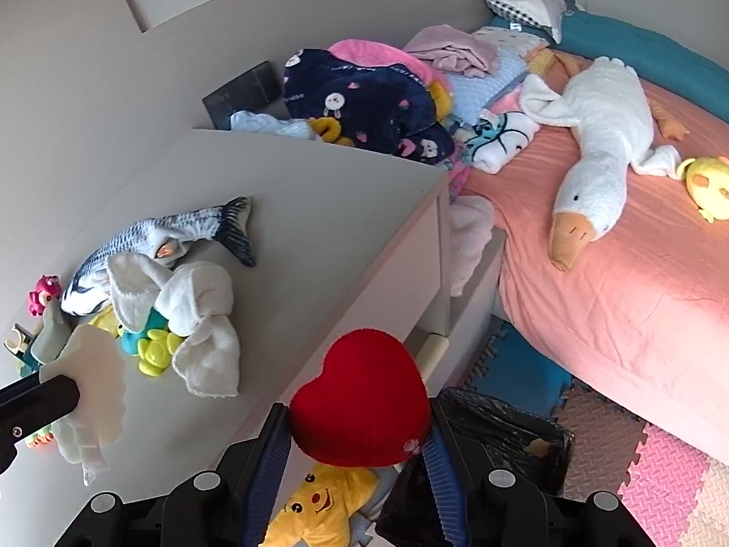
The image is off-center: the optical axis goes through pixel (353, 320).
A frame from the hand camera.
Operator: Camera-frame coordinates of the red plush heart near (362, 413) (x right, y down, z forward), in inches?
Robot: (0.1, 1.0, 4.1)
Operator: Assuming the axes x right, y down, z forward, what is the location of the frog toy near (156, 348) in inches relative to the camera?
Robot: (-6.3, 0.9, 10.4)
